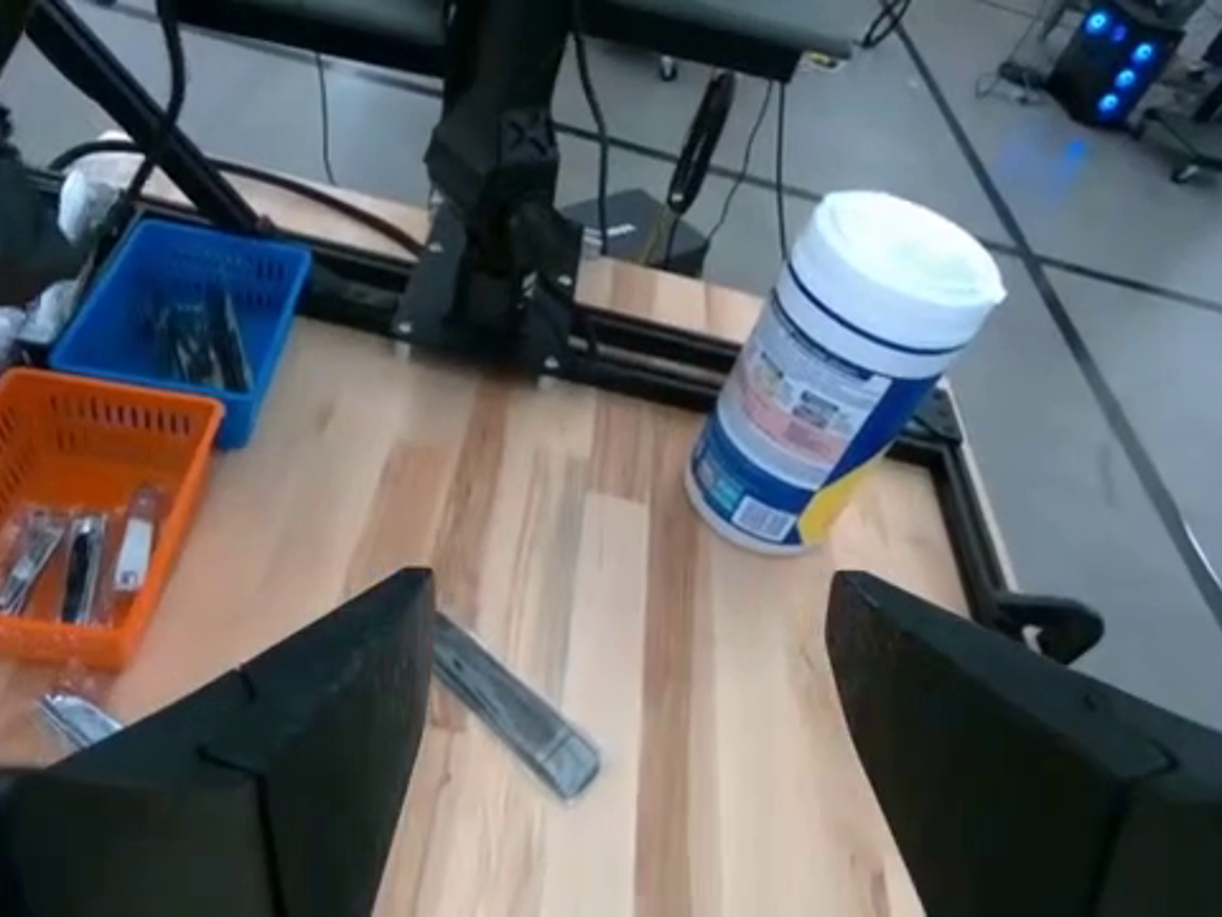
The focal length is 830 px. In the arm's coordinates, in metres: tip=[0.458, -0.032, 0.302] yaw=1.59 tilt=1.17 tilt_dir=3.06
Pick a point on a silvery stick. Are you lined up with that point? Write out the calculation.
Silvery stick: pixel (515, 719)
Going straight down, the gripper lands: below the picture
Error right in the picture: about 0.039 m
Error up in the picture: about 0.147 m
Picture right, in the arm's axes = (cos(yaw), sin(yaw)) = (cos(1.59), sin(1.59)) = (-0.019, 1.000)
Picture up, in the arm's axes = (-sin(yaw), cos(yaw)) = (-1.000, -0.019)
Move = error right * picture right + error up * picture up = 0.039 * (-0.019, 1.000) + 0.147 * (-1.000, -0.019) = (-0.148, 0.036) m
New position = tip + move = (0.458, -0.032) + (-0.148, 0.036) = (0.310, 0.004) m
Distance to move = sqrt((-0.148)^2 + 0.036^2) = 0.152 m
Lined up (within 0.02 m)? 0.152 >= 0.02, so no
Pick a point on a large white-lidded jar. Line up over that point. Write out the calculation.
Large white-lidded jar: pixel (836, 383)
Going straight down, the gripper lands: below the picture
Error right in the picture: about 0.178 m
Error up in the picture: about 0.280 m
Picture right, in the arm's axes = (cos(yaw), sin(yaw)) = (cos(1.59), sin(1.59)) = (-0.019, 1.000)
Picture up, in the arm's axes = (-sin(yaw), cos(yaw)) = (-1.000, -0.019)
Move = error right * picture right + error up * picture up = 0.178 * (-0.019, 1.000) + 0.280 * (-1.000, -0.019) = (-0.283, 0.173) m
New position = tip + move = (0.458, -0.032) + (-0.283, 0.173) = (0.175, 0.141) m
Distance to move = sqrt((-0.283)^2 + 0.173^2) = 0.332 m
Lined up already (within 0.02 m)? 0.332 >= 0.02, so no
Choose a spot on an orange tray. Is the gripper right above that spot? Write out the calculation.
Orange tray: pixel (31, 497)
Going straight down, the gripper lands: below the picture
Error right in the picture: about -0.234 m
Error up in the picture: about 0.241 m
Picture right, in the arm's axes = (cos(yaw), sin(yaw)) = (cos(1.59), sin(1.59)) = (-0.019, 1.000)
Picture up, in the arm's axes = (-sin(yaw), cos(yaw)) = (-1.000, -0.019)
Move = error right * picture right + error up * picture up = -0.234 * (-0.019, 1.000) + 0.241 * (-1.000, -0.019) = (-0.237, -0.239) m
New position = tip + move = (0.458, -0.032) + (-0.237, -0.239) = (0.221, -0.271) m
Distance to move = sqrt((-0.237)^2 + (-0.239)^2) = 0.337 m
Lined up (within 0.02 m)? 0.337 >= 0.02, so no
